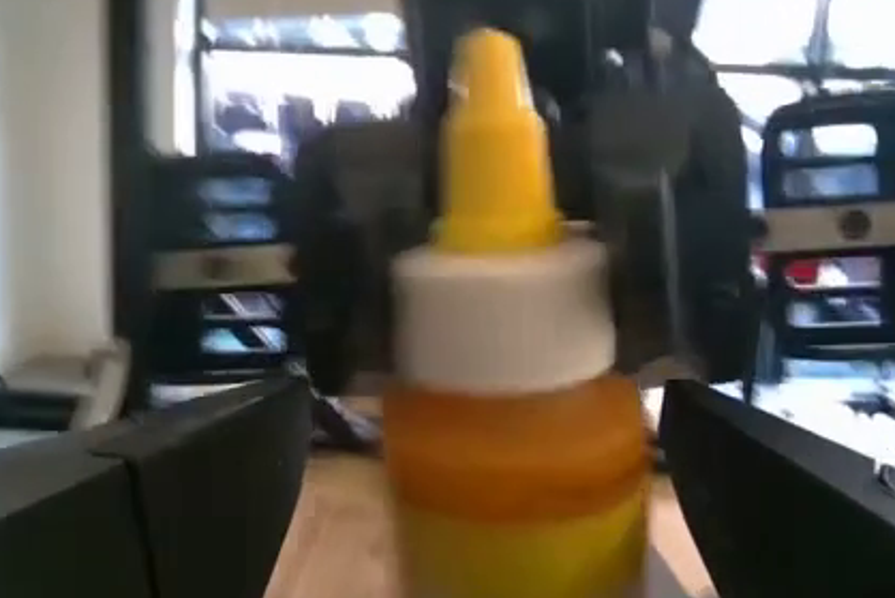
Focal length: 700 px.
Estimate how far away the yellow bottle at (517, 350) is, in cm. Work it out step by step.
Physical size: about 2.6 cm
Edge pixels: (397, 350), (613, 350)
Size in pixels = 613 - 397 = 216 px
Depth = focal length * physical size / size in pixels = 700 * 2.6 / 216 = 8.4 cm
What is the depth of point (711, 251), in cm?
13.2
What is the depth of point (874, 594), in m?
0.063
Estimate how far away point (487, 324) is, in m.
0.077
